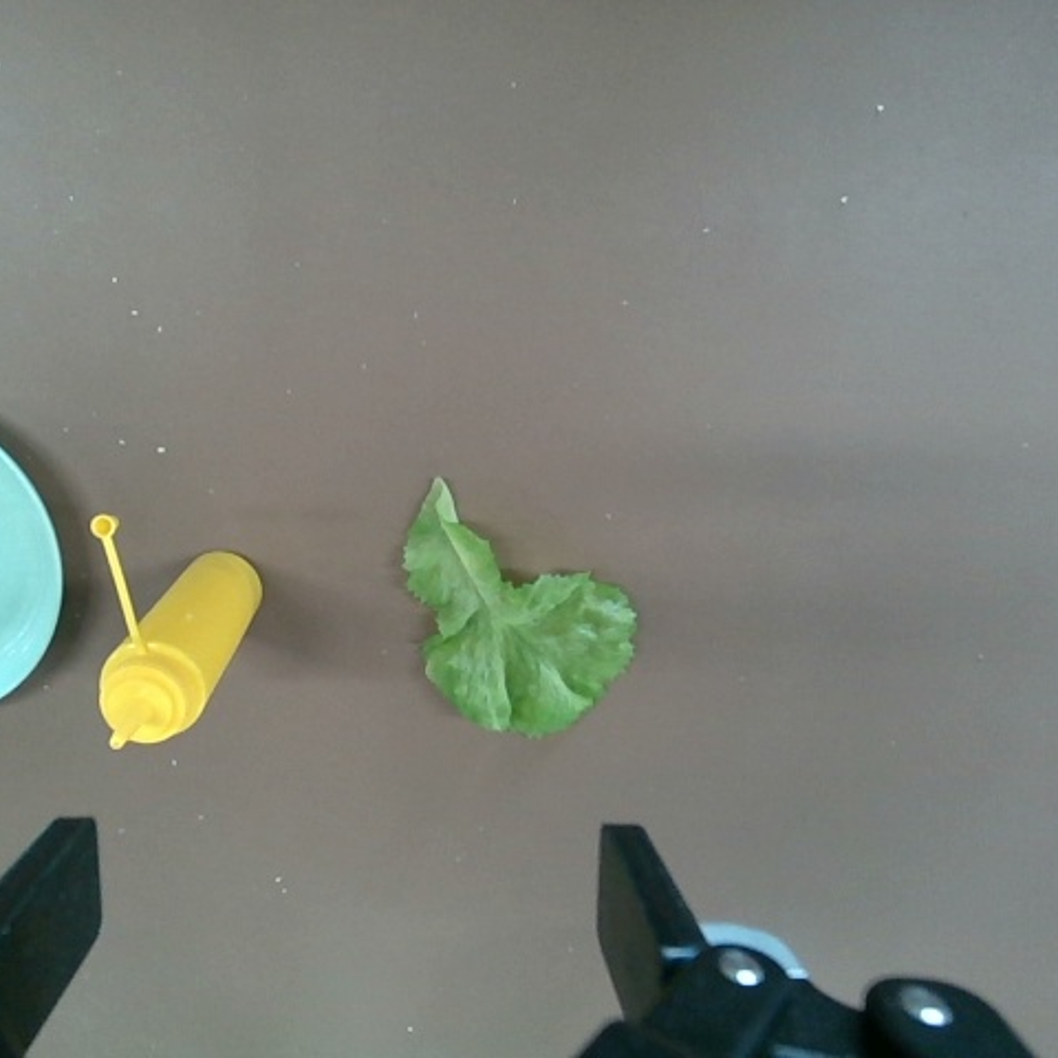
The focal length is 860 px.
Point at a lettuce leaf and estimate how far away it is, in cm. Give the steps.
Pixel: (514, 629)
Endpoints: (402, 566), (605, 691)
Size in pixels = sqrt((605 - 402)^2 + (691 - 566)^2) = 238 px
Physical size ≈ 14.6 cm
Distance from the camera = focal length * physical size / size in pixels = 860 * 14.6 / 238 = 52.8 cm
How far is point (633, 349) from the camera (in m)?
0.469
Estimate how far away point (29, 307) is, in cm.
47.0
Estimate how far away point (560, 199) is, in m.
0.449
